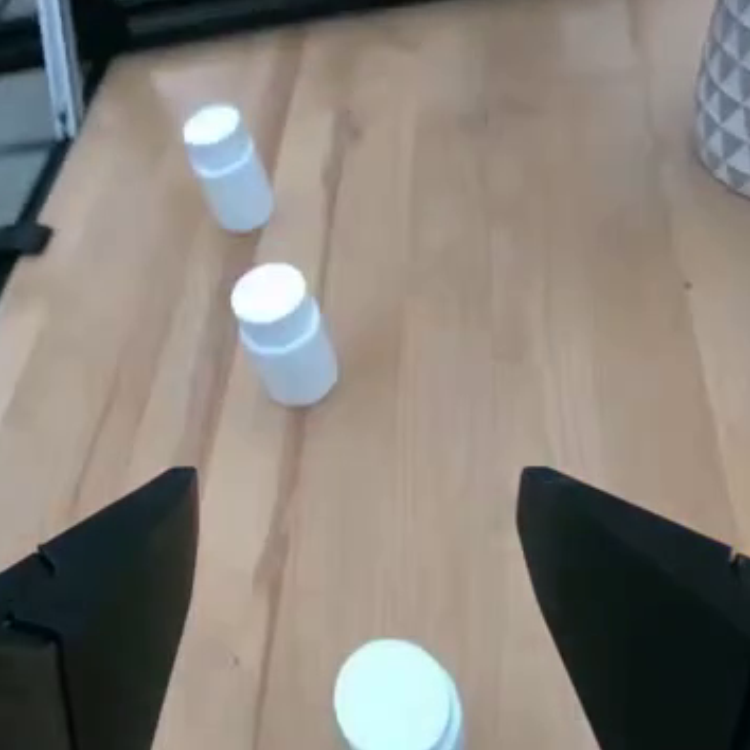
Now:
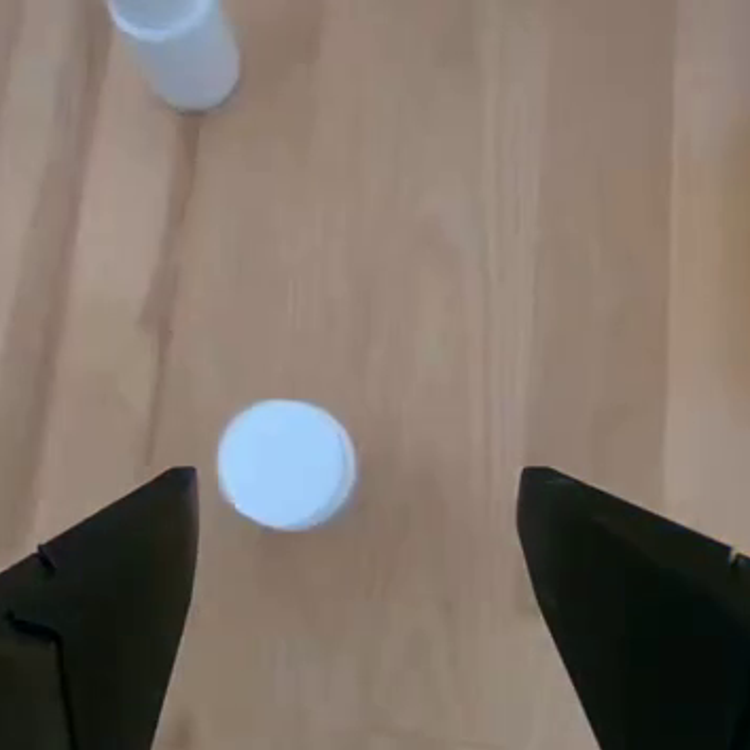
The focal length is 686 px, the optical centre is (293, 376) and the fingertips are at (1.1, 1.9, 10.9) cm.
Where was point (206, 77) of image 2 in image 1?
[312, 380]
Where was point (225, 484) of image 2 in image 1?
[340, 720]
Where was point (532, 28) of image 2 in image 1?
[574, 335]
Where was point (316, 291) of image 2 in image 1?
[412, 553]
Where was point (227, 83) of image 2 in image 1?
[328, 384]
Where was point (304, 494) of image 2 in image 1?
[413, 733]
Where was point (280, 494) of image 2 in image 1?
[391, 732]
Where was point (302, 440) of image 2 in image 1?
[411, 677]
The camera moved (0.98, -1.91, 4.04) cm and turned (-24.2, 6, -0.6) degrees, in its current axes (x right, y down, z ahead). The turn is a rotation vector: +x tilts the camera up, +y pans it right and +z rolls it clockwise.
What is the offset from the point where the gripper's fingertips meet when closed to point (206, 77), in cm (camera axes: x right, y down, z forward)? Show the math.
Same point in image 1: (312, 380)
Lens distortion: small
With the camera's turn undone = (312, 380) rotated by (24.2, -6, 0.6) degrees = (239, 72)
Shift in x = 239 - 206 = 33 px
Pixels from centre = 239 - 293 = -54 px
Depth = (focal length * move right - pixels from centre * move ahead) / shift = (686 * 0.98 - (-54) * 4.04) / 33 = (672.28 - (-218.16)) / 33 = 890.44 / 33 = 27.0 cm
Right of the camera = (x - centre x) * depth / focal length = (206 - 293) * 27.0 / 686 = -3.4 cm
Down from the camera = (y - centre y) * depth / focal length = (77 - 376) * 27.0 / 686 = -11.8 cm
Offset = (right, down, depth) - fingertips = (-3.4, -11.8, 27.0) - (1.1, 1.9, 10.9) = (-4.5, -13.7, 16.1) cm
Between the fingers? no
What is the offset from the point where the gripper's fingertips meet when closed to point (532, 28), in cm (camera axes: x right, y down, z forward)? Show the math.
Same point in image 1: (574, 335)
Lens distortion: small
With the camera's turn undone = (574, 335) rotated by (24.2, -6, 0.6) degrees = (523, 28)
Shift in x = 523 - 532 = -9 px, too small to triangulate
Depth: about 28.0 cm
Right of the camera: about 9.9 cm
Down from the camera: about -14.3 cm
Offset = (right, down, depth) - fingertips = (9.9, -14.3, 28.0) - (1.1, 1.9, 10.9) = (8.8, -16.2, 17.1) cm
Between the fingers? no
